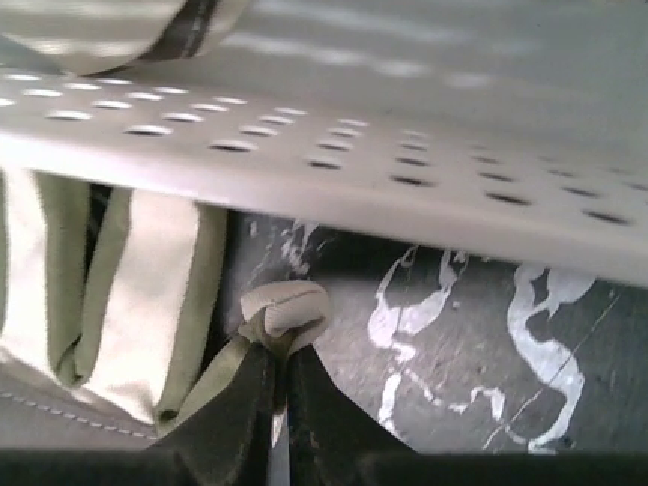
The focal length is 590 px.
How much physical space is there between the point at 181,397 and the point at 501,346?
3.80 inches

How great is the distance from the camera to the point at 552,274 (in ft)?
0.547

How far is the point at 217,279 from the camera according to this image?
0.173m

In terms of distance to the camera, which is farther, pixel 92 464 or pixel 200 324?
pixel 200 324

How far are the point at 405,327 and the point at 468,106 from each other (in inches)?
2.58

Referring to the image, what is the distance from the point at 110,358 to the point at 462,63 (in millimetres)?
127

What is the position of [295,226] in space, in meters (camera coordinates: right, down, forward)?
(-0.008, -0.005, 0.173)

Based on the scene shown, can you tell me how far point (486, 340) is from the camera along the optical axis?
6.88 inches

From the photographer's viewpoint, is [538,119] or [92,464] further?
[538,119]

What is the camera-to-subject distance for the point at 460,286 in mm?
171

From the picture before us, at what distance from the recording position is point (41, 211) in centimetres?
15.5

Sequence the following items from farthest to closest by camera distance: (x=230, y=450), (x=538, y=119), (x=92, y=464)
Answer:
(x=538, y=119)
(x=230, y=450)
(x=92, y=464)

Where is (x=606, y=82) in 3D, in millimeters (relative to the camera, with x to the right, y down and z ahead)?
(69, -39, 148)

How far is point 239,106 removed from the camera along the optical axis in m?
0.139

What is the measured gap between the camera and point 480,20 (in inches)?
5.80

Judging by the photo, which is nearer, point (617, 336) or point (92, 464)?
point (92, 464)

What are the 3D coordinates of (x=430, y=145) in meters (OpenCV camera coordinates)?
(0.023, -0.021, 0.128)

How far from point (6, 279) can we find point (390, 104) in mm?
120

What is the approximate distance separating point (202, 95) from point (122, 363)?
0.265 ft

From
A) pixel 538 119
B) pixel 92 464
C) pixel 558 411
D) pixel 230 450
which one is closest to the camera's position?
pixel 92 464

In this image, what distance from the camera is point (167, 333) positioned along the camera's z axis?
0.542 feet

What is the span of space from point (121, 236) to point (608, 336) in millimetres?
140

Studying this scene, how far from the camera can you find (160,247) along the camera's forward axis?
160mm
